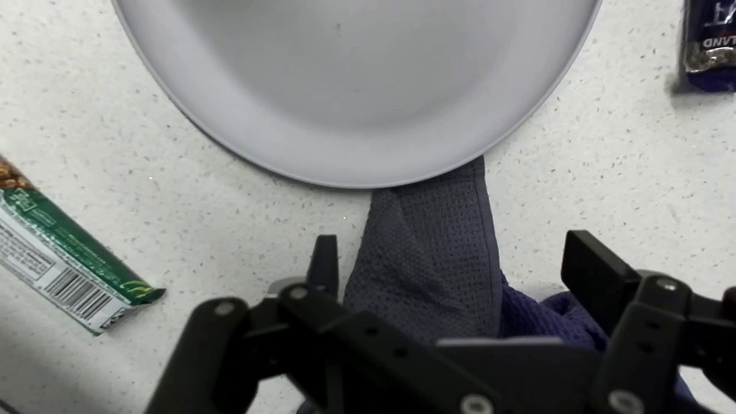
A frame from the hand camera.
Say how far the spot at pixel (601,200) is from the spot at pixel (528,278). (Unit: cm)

Looks like 7.3 centimetres.

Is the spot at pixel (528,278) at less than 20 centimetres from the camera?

no

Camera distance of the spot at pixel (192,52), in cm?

Estimated at 23.5 centimetres.

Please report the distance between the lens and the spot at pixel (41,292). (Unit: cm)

25.8 centimetres.

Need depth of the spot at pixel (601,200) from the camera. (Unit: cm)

I'd say 28.6 centimetres.

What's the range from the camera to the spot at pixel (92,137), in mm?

Roughly 252 millimetres from the viewpoint.

